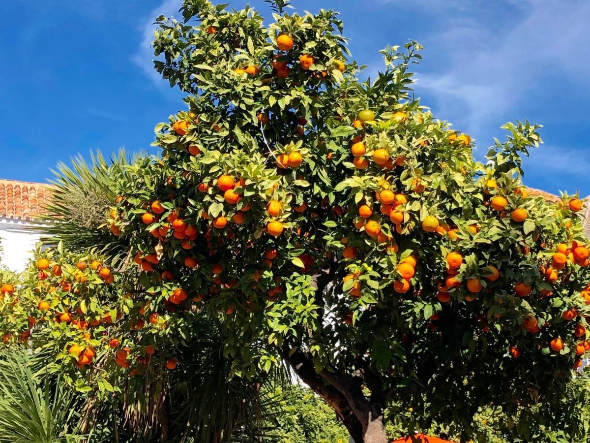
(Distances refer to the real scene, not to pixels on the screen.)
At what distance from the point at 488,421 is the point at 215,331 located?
3.70 metres

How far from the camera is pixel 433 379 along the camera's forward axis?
386cm

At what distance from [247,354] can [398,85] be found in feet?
5.68

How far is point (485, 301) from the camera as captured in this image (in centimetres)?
275

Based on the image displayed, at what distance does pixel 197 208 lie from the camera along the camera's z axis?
2922mm

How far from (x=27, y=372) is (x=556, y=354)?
4.21 metres

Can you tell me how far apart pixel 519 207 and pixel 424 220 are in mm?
482

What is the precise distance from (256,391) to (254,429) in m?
0.38

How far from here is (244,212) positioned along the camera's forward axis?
9.10 feet

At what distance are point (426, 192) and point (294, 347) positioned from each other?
1305 millimetres

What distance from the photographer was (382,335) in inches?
118

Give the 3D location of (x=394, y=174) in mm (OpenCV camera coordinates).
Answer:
(487, -227, 2859)

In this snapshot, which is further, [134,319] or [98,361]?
[98,361]

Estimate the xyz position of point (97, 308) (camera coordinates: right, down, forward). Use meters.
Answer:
(-1.34, 0.59, 3.96)

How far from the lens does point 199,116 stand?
10.1ft

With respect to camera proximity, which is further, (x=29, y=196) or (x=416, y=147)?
(x=29, y=196)

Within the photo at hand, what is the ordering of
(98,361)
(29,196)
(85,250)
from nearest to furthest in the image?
(98,361)
(85,250)
(29,196)

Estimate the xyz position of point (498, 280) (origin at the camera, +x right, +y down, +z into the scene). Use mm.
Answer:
(959, 277, 2758)

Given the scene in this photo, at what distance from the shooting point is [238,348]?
3.82 meters

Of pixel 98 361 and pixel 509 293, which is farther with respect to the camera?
pixel 98 361

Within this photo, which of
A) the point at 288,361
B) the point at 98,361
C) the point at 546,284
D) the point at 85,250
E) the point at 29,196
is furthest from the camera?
the point at 29,196

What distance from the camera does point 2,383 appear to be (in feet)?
16.9

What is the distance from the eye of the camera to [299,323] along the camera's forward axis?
3023 millimetres
